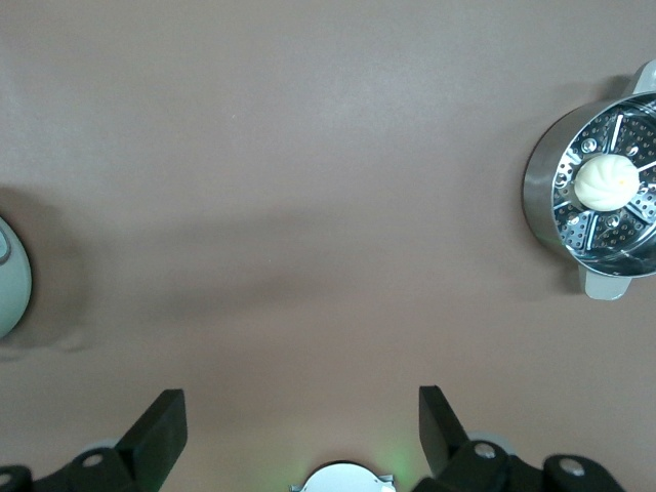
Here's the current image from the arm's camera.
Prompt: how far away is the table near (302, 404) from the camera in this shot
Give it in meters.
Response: 0.66

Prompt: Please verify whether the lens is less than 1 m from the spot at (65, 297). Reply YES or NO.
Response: YES

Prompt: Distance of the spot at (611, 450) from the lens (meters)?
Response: 0.69

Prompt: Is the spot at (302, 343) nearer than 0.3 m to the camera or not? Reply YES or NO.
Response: NO

